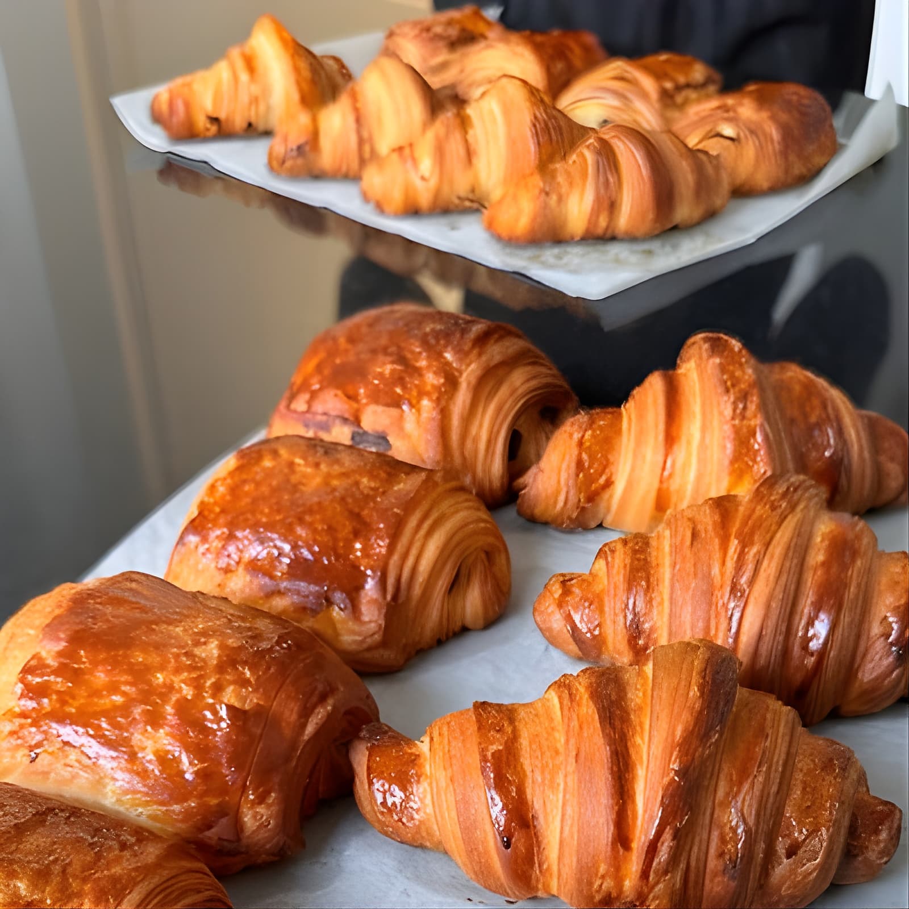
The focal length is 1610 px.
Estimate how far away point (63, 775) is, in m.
0.518
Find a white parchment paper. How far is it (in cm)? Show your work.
Position in the image: (531, 262)
Edges: (122, 120), (885, 153)
Size in the image = √((885 − 122)² + (153 − 120)²) = 764 px
True size ≈ 41.0 cm
Distance = focal length × true size / size in the image = 1610 × 41.0 / 764 = 86.4 cm
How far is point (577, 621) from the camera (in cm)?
58.5
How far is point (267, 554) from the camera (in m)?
0.592
